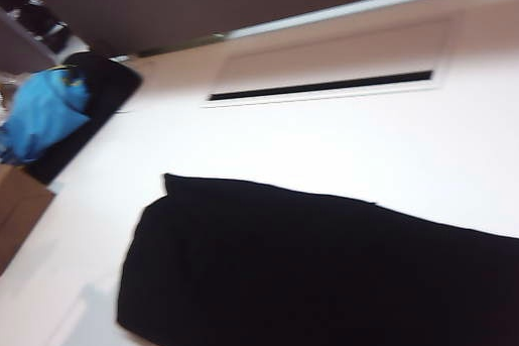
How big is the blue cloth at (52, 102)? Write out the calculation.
True span ≈ 19.2 cm
Endpoints: (2, 141), (83, 80)
Span in the image = √((83 - 2)² + (141 - 80)²) = 101 px
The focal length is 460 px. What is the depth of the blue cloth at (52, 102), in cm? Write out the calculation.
Distance = focal length · true span / span in the image = 460 · 19.2 / 101 = 87.4 cm
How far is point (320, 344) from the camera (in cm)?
39.8
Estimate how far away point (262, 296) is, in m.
0.457
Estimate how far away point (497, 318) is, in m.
0.339
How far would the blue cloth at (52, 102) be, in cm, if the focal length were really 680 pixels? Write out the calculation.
Distance = focal length · true span / span in the image = 680 · 19.2 / 101 = 129.3 cm
